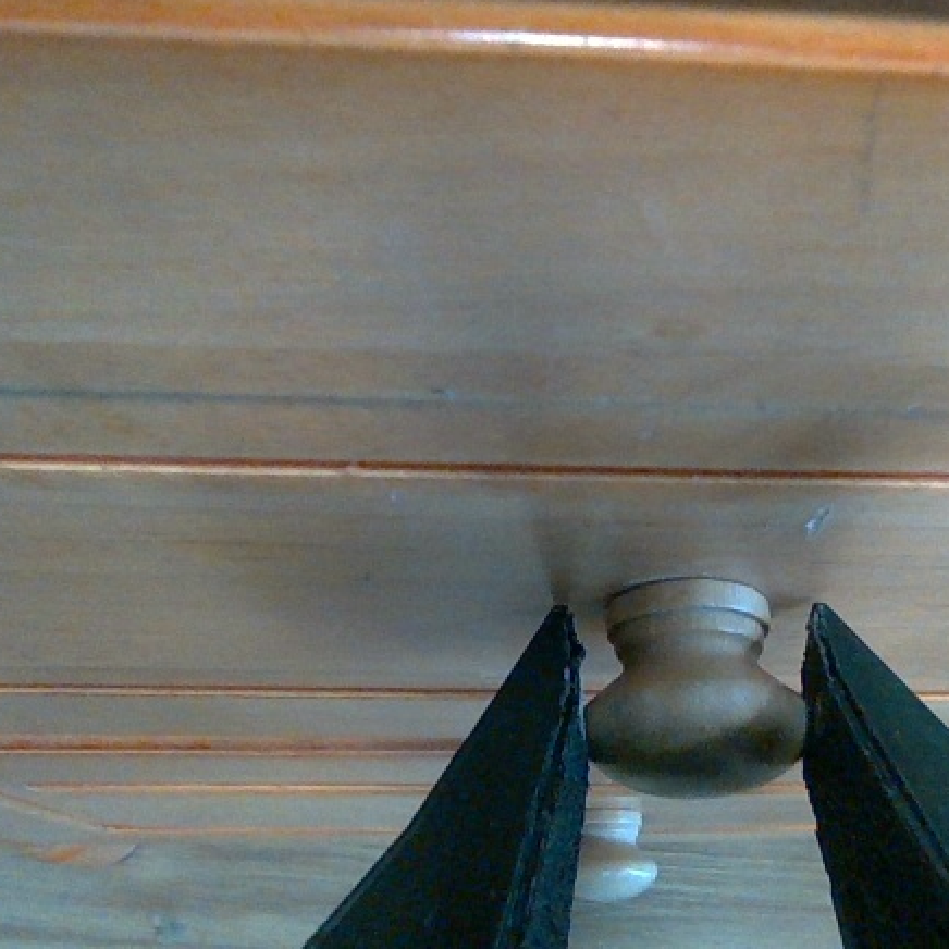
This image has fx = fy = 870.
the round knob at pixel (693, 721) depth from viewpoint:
8.3 centimetres
